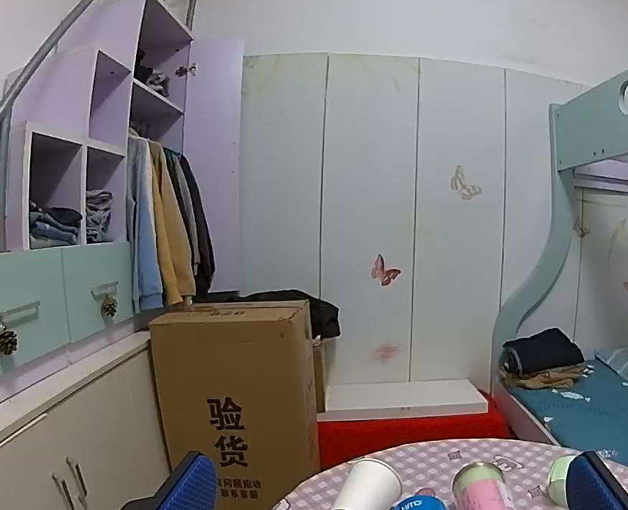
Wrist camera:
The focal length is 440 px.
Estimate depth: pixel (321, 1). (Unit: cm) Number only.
184.9
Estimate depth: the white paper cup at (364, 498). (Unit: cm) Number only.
43.0
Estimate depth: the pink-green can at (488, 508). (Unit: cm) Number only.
36.4
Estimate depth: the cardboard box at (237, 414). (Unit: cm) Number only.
117.8
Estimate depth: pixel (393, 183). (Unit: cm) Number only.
183.6
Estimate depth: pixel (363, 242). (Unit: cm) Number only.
185.1
